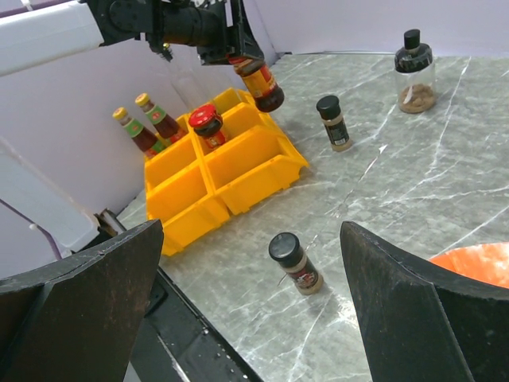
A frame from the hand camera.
> Please report the distance between the fingertips and the small black-capped spice bottle seen at (285, 250). Roughly is fine.
24 centimetres
